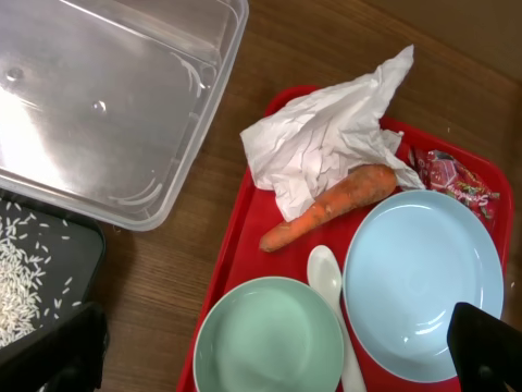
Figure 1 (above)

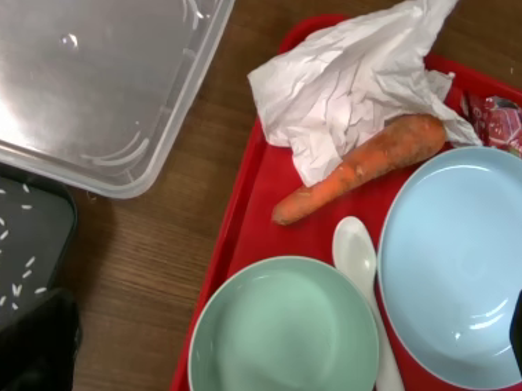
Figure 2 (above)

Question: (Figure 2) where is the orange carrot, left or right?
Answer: right

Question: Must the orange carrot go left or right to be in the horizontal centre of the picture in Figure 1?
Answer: left

